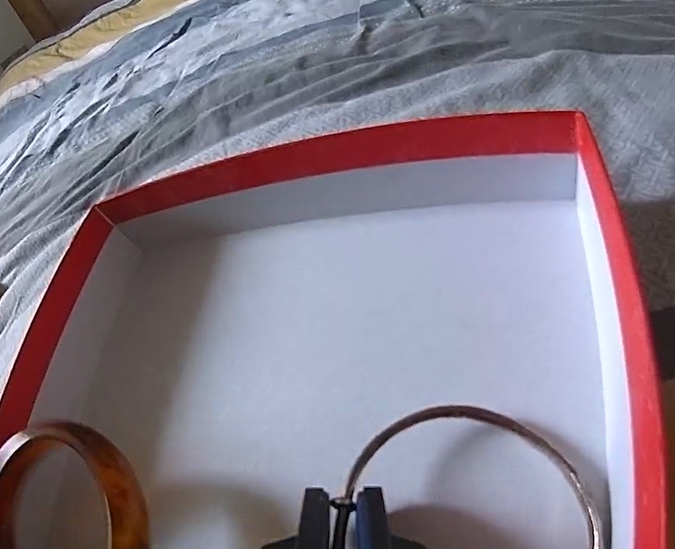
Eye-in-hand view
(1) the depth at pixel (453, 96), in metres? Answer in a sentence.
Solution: The distance from the camera to pixel (453, 96) is 0.227 metres.
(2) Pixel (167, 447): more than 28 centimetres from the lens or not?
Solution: no
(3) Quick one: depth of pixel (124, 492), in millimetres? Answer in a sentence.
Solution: The distance between the lens and pixel (124, 492) is 118 millimetres.
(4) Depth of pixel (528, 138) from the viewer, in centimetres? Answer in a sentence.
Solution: Pixel (528, 138) lies at roughly 14.4 centimetres from the camera.
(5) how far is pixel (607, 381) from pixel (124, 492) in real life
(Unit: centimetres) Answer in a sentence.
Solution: From pixel (124, 492) to pixel (607, 381) it is 13.9 centimetres.
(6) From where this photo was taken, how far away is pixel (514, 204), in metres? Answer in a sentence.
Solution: Seen from the camera, pixel (514, 204) lies at a depth of 0.163 metres.
